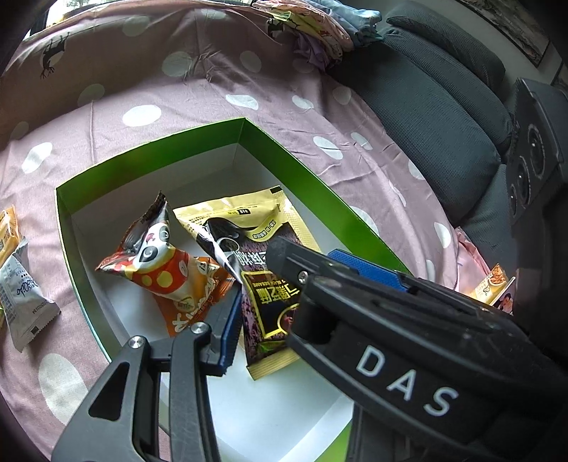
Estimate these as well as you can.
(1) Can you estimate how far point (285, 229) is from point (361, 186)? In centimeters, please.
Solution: about 26.5cm
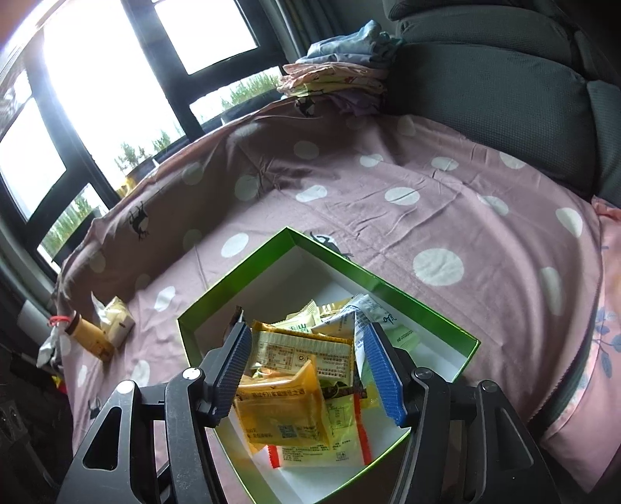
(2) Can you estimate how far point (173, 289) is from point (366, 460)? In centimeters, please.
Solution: about 48.0cm
